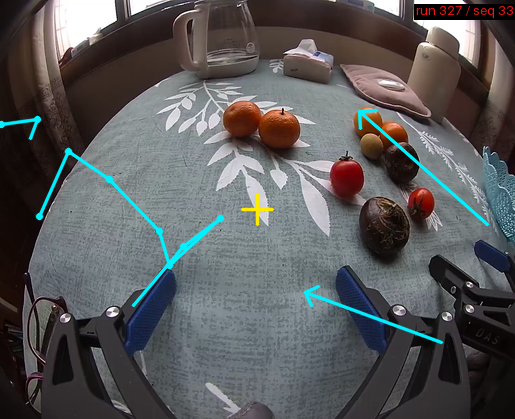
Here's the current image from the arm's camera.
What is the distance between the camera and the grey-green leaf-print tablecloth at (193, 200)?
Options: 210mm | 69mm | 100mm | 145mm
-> 145mm
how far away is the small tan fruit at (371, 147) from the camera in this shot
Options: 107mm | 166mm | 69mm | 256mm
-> 166mm
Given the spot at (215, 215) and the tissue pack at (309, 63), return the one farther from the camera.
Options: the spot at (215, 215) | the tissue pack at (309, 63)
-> the tissue pack at (309, 63)
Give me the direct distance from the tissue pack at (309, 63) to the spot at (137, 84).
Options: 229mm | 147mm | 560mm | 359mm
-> 560mm
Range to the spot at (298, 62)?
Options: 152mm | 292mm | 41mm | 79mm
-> 292mm
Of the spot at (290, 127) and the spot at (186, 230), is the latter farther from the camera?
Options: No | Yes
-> No
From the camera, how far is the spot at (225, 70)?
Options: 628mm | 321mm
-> 321mm
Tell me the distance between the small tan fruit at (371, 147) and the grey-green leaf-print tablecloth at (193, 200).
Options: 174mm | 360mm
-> 174mm
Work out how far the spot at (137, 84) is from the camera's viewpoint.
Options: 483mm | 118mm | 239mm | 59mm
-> 483mm
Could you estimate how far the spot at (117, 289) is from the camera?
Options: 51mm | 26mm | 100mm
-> 100mm
